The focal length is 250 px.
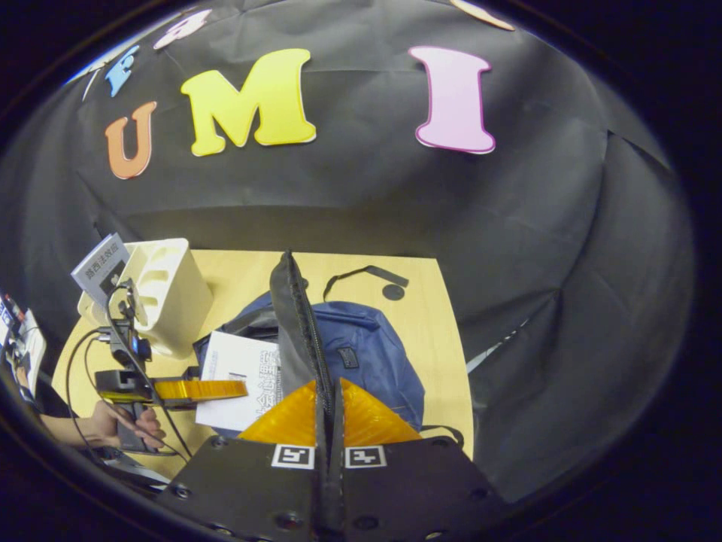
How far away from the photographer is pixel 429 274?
0.651 meters

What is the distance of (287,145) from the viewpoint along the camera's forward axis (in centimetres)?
47.9

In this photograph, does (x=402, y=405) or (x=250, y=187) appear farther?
(x=250, y=187)

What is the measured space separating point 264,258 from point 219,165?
0.346m

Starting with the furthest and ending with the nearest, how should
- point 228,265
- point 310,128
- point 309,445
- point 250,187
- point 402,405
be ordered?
1. point 228,265
2. point 250,187
3. point 310,128
4. point 402,405
5. point 309,445

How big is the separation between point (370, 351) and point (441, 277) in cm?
33.3

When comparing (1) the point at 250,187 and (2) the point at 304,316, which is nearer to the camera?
(2) the point at 304,316

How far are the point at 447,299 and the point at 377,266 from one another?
0.700 ft

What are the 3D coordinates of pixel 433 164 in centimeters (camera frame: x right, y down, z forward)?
(16.1, -25.6, 45.5)

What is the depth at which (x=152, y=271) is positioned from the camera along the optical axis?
14.80 inches

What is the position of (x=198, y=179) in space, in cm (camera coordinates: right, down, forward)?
(-45.4, -30.6, 53.2)

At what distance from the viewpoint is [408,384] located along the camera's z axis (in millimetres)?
357

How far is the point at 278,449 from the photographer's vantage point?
5.7 cm

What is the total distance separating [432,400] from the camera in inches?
14.54

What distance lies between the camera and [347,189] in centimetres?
53.7

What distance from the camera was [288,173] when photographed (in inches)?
20.71

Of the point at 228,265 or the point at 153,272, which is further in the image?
the point at 228,265

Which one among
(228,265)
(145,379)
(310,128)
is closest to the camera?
(145,379)

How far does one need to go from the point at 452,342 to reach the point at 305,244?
1.615 feet

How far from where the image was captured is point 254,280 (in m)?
0.614

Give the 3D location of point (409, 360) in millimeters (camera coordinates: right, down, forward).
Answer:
(100, 198, 442)

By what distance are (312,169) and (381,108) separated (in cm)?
23.0

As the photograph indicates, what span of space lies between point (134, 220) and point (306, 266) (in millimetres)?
740
